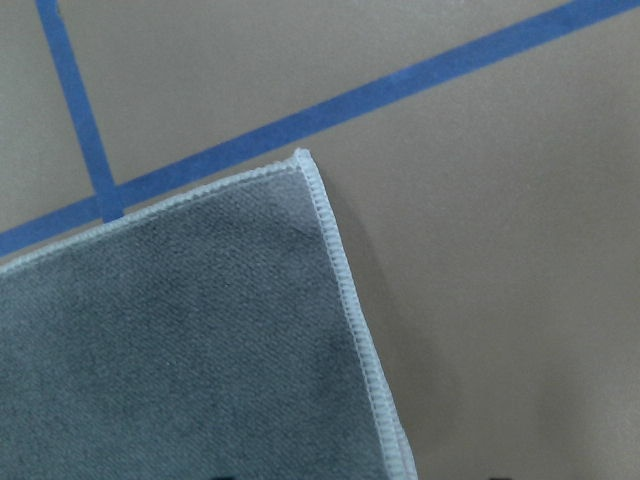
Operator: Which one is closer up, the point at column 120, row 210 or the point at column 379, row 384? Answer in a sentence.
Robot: Between the point at column 120, row 210 and the point at column 379, row 384, the one closer to the camera is the point at column 379, row 384.
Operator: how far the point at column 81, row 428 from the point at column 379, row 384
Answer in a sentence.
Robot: The point at column 379, row 384 lies at a distance from the point at column 81, row 428 of about 12.3 cm.
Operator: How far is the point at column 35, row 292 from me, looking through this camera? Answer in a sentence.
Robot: The range from the camera to the point at column 35, row 292 is 19.4 cm.
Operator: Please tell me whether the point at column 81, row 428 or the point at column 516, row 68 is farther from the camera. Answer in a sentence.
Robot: Of the two, the point at column 81, row 428 and the point at column 516, row 68, the farther is the point at column 81, row 428.
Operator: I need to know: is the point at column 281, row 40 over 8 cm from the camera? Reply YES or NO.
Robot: YES.
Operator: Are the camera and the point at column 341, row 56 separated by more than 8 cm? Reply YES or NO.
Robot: YES.
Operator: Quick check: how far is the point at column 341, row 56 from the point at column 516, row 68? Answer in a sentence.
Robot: Measured in 3D, the distance from the point at column 341, row 56 to the point at column 516, row 68 is 6.2 cm.
